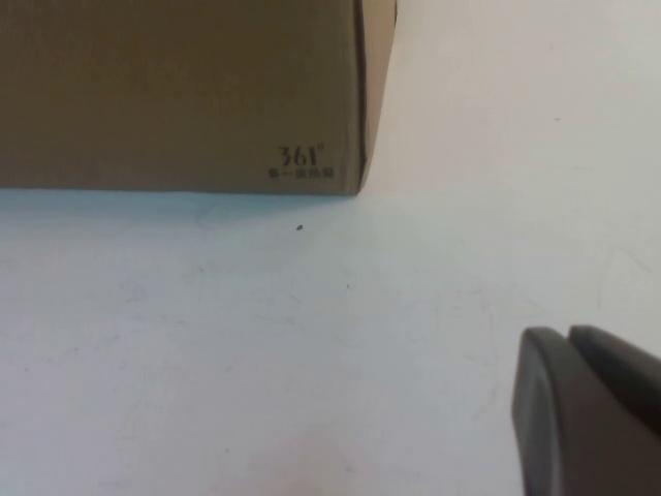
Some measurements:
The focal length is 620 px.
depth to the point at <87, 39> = 29.4 cm.
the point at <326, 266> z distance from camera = 30.7 cm.
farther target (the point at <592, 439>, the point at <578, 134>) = The point at <578, 134>.
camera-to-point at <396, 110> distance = 39.9 cm.
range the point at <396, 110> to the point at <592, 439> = 34.0 cm.
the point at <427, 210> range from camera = 32.8 cm.
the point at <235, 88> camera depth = 30.2 cm.
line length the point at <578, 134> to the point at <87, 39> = 26.7 cm.
